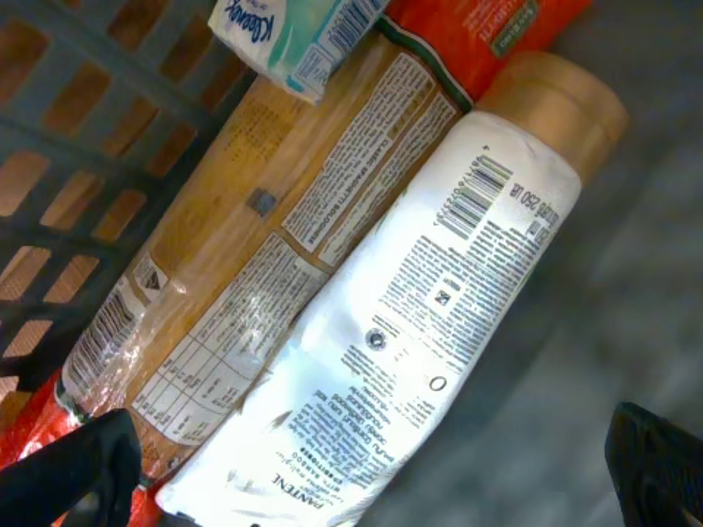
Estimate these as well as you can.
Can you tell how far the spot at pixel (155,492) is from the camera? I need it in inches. The estimated depth of the spot at pixel (155,492) from the camera is 7.0 inches.
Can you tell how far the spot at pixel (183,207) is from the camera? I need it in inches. The estimated depth of the spot at pixel (183,207) from the camera is 7.1 inches.
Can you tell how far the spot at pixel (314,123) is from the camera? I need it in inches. The estimated depth of the spot at pixel (314,123) from the camera is 6.8 inches.
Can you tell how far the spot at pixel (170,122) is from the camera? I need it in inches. The estimated depth of the spot at pixel (170,122) from the camera is 7.4 inches.
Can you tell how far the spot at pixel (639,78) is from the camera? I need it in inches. The estimated depth of the spot at pixel (639,78) from the camera is 7.0 inches.
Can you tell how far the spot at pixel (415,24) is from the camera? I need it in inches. The estimated depth of the spot at pixel (415,24) from the camera is 6.3 inches.
